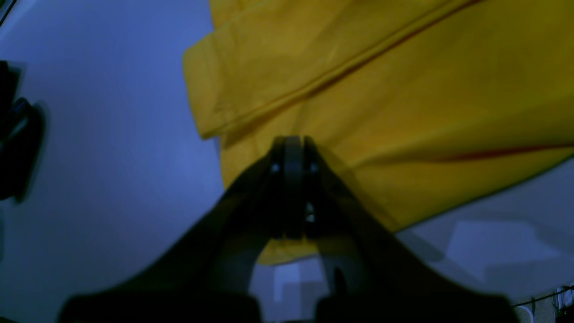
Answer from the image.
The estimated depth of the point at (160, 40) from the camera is 7.5 inches.
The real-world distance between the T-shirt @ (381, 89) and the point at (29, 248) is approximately 14.9 inches.
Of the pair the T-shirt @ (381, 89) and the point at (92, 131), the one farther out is the point at (92, 131).
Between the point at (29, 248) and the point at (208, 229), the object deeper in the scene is the point at (29, 248).
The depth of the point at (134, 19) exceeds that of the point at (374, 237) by 5.5 inches.
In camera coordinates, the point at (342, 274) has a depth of 3.0 inches.
